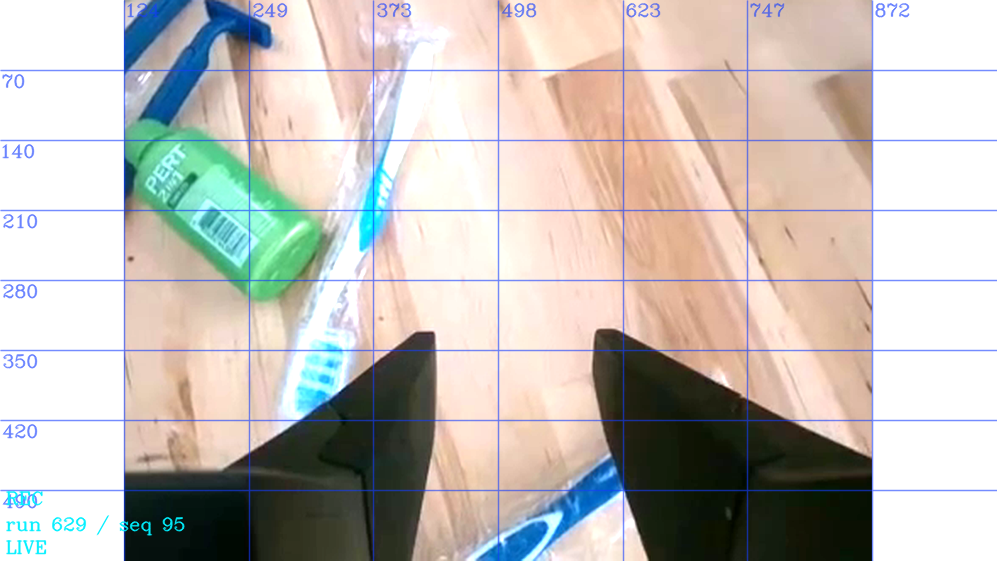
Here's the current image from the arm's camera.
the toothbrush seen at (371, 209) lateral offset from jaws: Left by 5.0 cm
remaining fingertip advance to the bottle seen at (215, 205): 10.8 cm
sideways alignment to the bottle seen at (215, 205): Left by 11.0 cm
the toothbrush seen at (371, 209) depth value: 21.5 cm
